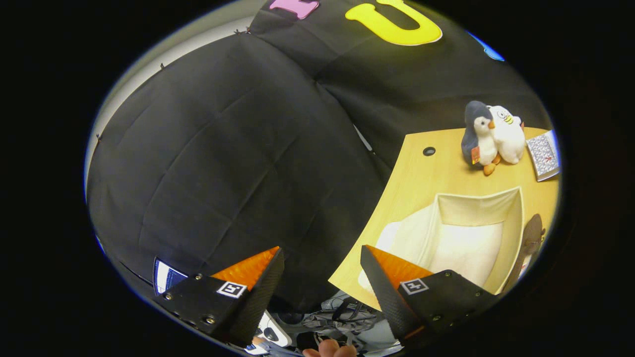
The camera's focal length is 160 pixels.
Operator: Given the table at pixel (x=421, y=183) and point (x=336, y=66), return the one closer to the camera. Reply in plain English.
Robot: Between point (x=336, y=66) and the table at pixel (x=421, y=183), the nearer to the camera turns out to be the table at pixel (x=421, y=183).
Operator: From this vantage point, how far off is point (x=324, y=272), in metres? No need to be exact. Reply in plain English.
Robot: Point (x=324, y=272) lies at roughly 0.94 m from the camera.
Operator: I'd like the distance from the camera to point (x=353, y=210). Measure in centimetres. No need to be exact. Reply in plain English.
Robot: The distance from the camera to point (x=353, y=210) is 102 cm.
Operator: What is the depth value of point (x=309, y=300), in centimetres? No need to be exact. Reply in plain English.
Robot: Point (x=309, y=300) has a depth from the camera of 89 cm.
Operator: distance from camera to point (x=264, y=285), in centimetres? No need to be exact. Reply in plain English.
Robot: Point (x=264, y=285) sits 8 cm from the camera.
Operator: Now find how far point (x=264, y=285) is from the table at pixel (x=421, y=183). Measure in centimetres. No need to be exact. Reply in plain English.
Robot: In the real scene, the table at pixel (x=421, y=183) and point (x=264, y=285) are separated by 56 cm, point to point.
